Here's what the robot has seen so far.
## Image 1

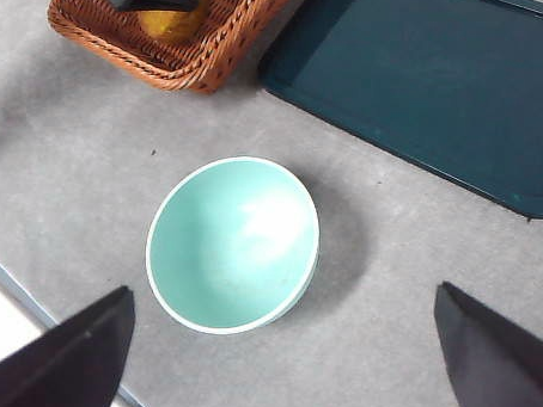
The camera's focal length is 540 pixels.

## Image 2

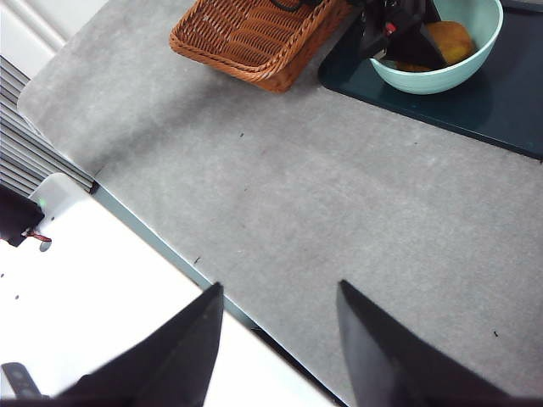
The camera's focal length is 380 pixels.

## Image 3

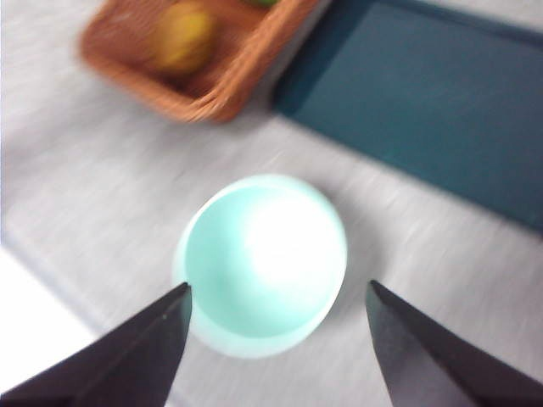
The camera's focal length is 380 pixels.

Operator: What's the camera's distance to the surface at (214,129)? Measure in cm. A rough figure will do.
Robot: 38 cm
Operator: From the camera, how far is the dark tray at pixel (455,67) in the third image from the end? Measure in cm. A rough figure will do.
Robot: 41 cm
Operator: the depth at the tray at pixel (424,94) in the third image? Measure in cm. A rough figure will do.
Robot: 32 cm
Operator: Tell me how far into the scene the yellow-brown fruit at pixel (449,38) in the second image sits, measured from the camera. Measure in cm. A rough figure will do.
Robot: 35 cm
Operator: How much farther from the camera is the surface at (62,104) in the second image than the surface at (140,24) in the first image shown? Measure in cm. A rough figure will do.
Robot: 11 cm
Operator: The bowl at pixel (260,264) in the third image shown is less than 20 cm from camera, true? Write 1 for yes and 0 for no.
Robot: 0
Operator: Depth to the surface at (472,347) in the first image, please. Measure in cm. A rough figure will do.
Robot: 10 cm
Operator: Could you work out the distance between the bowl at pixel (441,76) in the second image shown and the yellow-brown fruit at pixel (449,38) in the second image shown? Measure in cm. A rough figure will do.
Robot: 5 cm
